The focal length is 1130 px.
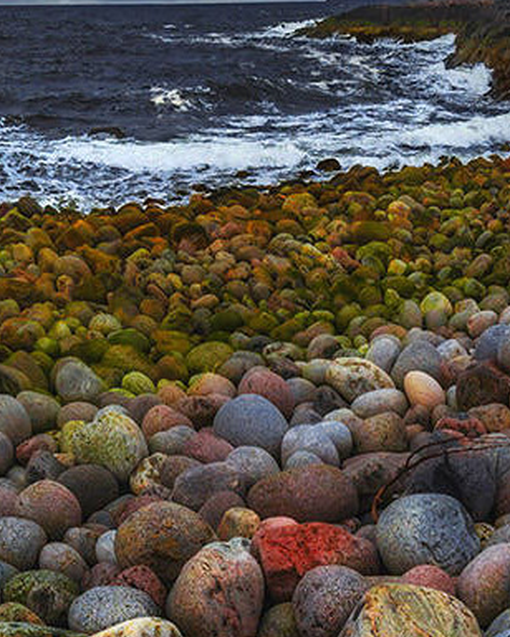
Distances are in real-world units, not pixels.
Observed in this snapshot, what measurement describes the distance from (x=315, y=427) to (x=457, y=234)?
4.20 metres

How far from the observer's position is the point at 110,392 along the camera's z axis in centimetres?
520

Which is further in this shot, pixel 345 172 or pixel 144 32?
pixel 144 32

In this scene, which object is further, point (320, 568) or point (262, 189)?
point (262, 189)

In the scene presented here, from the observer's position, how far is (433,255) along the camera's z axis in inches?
312

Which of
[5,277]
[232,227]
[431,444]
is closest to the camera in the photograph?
[431,444]

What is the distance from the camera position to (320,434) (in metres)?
4.47

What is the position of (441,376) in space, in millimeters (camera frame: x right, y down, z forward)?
(860, 272, 5261)

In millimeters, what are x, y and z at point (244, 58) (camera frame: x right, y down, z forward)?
(-341, -7656, 34881)

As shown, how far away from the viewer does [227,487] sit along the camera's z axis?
4.07 metres

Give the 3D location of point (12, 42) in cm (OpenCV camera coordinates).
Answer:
(-843, -950, 4044)

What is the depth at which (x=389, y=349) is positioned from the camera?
5686 mm

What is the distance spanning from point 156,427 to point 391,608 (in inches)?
79.3

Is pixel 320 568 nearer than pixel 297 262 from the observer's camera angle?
Yes

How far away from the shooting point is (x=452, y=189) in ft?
33.4

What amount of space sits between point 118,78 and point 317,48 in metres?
20.7

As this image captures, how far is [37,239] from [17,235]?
0.37 m

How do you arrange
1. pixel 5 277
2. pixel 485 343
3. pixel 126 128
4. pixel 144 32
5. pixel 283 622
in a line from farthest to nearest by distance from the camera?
pixel 144 32 → pixel 126 128 → pixel 5 277 → pixel 485 343 → pixel 283 622

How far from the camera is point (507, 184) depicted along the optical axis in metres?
10.4

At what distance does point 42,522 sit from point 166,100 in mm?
18152

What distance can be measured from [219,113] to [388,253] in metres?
12.8

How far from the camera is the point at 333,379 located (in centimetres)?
520

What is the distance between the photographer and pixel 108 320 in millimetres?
6273
